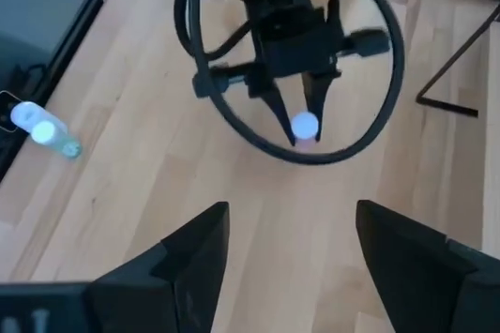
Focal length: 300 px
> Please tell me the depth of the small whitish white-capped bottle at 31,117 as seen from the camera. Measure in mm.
349 millimetres
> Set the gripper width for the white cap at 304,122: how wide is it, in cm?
2.6 centimetres
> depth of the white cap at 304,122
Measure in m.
0.301 metres
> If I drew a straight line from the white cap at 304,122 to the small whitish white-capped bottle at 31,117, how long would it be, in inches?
12.5 inches
